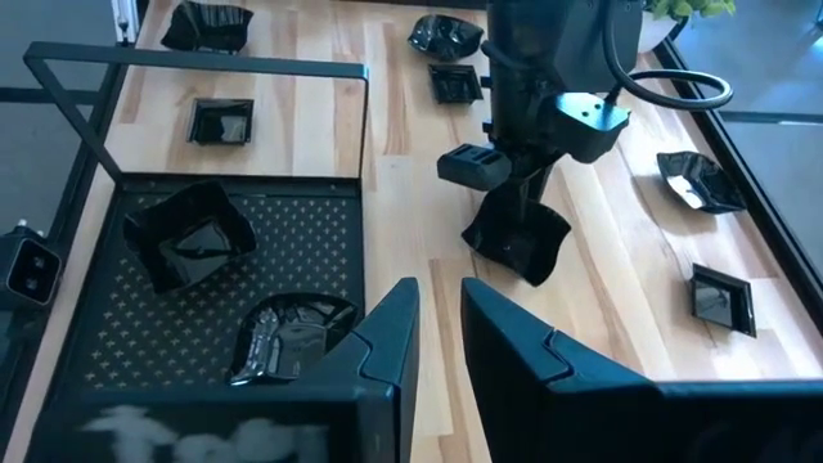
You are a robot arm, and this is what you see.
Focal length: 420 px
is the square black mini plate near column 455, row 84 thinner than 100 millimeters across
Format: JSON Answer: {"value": true}
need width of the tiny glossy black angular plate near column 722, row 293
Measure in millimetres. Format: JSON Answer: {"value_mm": 61}
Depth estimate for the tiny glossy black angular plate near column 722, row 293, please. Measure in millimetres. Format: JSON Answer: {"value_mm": 434}
